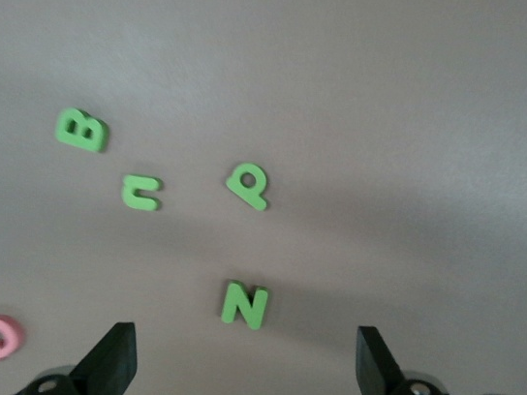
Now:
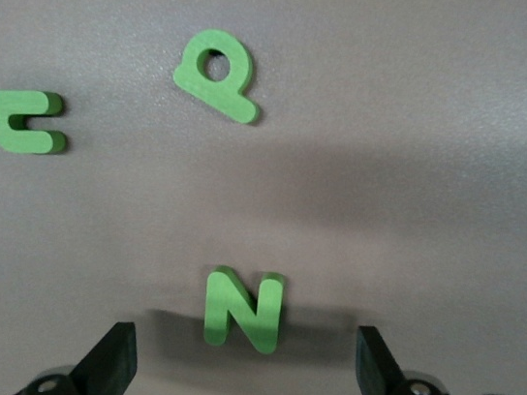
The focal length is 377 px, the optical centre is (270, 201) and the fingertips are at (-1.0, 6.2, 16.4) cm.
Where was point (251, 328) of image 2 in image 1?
[248, 315]
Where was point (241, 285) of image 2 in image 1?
[246, 291]
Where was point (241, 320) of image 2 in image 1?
[243, 311]
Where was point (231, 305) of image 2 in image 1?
[238, 302]
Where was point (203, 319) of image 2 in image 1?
[222, 308]
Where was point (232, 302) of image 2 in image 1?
[240, 300]
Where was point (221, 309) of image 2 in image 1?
[233, 303]
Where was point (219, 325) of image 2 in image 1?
[231, 312]
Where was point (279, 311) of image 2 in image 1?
[264, 307]
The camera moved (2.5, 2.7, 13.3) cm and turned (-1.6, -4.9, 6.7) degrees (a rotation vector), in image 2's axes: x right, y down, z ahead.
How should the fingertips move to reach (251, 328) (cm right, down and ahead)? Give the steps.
Same point in image 1: (248, 315)
Lens distortion: small
Without the rotation = (248, 315) rotated by (1.6, 4.9, -6.7) degrees = (293, 304)
Parallax in x = 293 − 251 = 42 px
Pixels from centre = 293 − 270 = 23 px
Depth = (focal length × move right − pixels from centre × move ahead) / parallax = (377 × 2.5 − 23 × 13.3) / 42 = (942.5 − 305.9) / 42 = 636.6 / 42 = 15.2 cm
Right of the camera = (x − centre x) × depth / focal length = (251 − 270) × 15.2 / 377 = -0.8 cm
Down from the camera = (y − centre y) × depth / focal length = (328 − 201) × 15.2 / 377 = 5.1 cm
Offset = (right, down, depth) − fingertips = (-0.8, 5.1, 15.2) − (-1.0, 6.2, 16.4) = (0.2, -1.1, -1.2) cm
If I closed now, would that point be between the fingertips? maybe
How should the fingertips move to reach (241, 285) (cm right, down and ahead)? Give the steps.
Same point in image 1: (246, 291)
Lens distortion: small
Without the rotation = (246, 291) rotated by (1.6, 4.9, -6.7) degrees = (288, 280)
Parallax in x = 288 − 241 = 47 px
Pixels from centre = 288 − 270 = 18 px
Depth = (focal length × move right − pixels from centre × move ahead) / parallax = (377 × 2.5 − 18 × 13.3) / 47 = (942.5 − 239.4) / 47 = 703.1 / 47 = 15.0 cm
Right of the camera = (x − centre x) × depth / focal length = (241 − 270) × 15.0 / 377 = -1.2 cm
Down from the camera = (y − centre y) × depth / focal length = (285 − 201) × 15.0 / 377 = 3.3 cm
Offset = (right, down, depth) − fingertips = (-1.2, 3.3, 15.0) − (-1.0, 6.2, 16.4) = (-0.2, -2.9, -1.4) cm
If I closed now, would that point be between the fingertips? no
